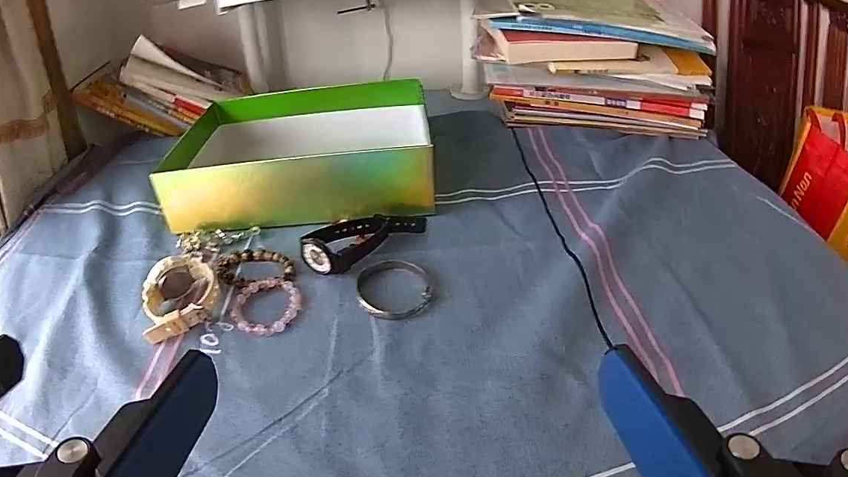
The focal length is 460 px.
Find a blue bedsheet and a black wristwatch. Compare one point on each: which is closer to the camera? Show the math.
Blue bedsheet: at (446, 451), depth ≈ 24.0 cm
Black wristwatch: at (368, 232), depth ≈ 41.1 cm
Comparison: 24.0 < 41.1
Answer: blue bedsheet
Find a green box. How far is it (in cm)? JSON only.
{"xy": [343, 128], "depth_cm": 57.3}
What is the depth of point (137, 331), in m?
0.327
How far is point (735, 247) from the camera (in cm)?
36.0
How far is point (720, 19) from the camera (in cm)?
67.6
